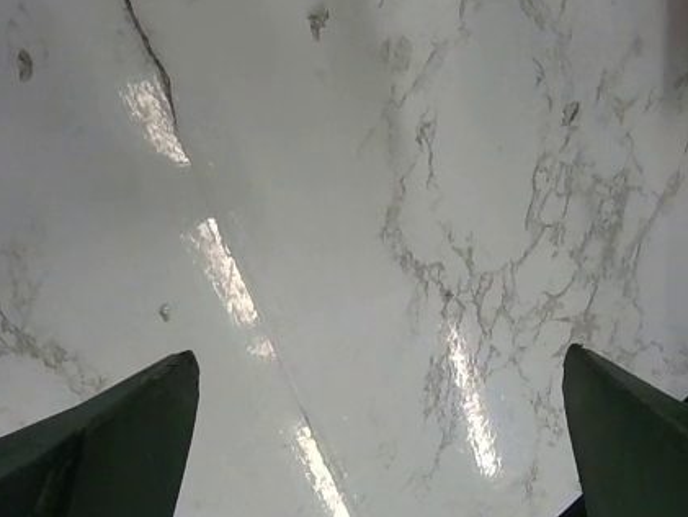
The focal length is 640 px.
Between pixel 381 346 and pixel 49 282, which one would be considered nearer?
pixel 49 282

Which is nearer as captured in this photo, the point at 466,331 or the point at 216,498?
the point at 216,498

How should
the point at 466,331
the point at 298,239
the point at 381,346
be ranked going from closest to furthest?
the point at 298,239, the point at 381,346, the point at 466,331

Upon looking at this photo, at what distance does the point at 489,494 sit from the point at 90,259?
23.2 cm

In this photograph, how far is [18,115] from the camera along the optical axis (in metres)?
0.17

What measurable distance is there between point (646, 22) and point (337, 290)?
189 millimetres

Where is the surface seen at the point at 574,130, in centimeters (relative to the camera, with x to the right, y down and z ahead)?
(10.2, -5.7, 27.9)

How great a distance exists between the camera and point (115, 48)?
17.7 cm

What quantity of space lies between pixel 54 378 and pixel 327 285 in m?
0.09

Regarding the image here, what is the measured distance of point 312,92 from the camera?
21.0 centimetres

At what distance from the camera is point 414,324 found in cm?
26.0

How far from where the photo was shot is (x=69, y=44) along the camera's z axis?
0.562 ft

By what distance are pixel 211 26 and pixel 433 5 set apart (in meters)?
0.08

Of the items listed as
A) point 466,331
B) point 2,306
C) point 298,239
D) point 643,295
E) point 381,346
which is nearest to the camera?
point 2,306

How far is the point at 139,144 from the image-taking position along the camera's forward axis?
187 mm

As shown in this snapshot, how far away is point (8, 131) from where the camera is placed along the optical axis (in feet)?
0.56

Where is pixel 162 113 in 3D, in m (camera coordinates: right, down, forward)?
(-0.051, -0.041, 0.188)

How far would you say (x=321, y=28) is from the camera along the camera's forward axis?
0.20 metres

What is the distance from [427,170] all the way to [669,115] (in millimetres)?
153

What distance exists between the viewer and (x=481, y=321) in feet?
0.92

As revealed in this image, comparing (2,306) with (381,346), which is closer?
(2,306)

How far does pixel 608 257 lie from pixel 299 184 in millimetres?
182

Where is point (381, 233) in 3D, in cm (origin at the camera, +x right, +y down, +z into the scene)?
(1.4, -0.9, 23.9)
